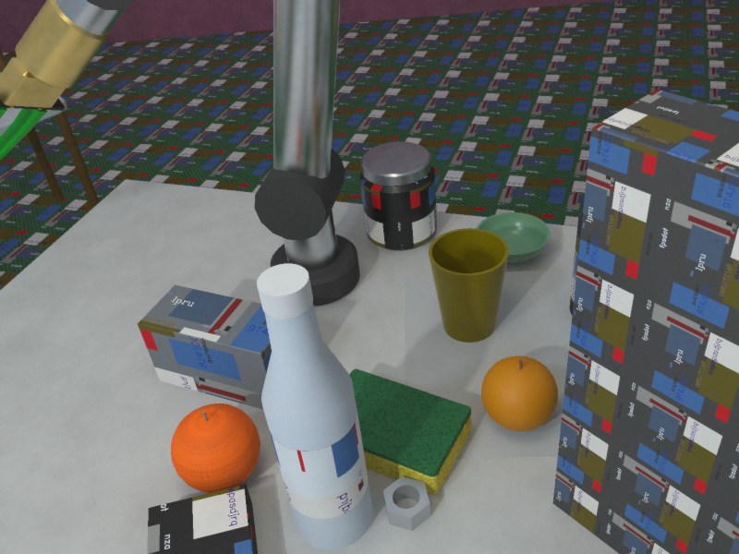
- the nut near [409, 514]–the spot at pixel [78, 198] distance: 223 centimetres
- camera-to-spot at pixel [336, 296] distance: 74 centimetres
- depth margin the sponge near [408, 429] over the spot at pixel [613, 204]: 21 centimetres
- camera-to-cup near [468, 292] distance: 63 centimetres
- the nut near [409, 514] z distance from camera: 52 centimetres
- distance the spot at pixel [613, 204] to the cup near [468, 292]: 28 centimetres
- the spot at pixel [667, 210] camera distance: 34 centimetres
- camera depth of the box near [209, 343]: 61 centimetres
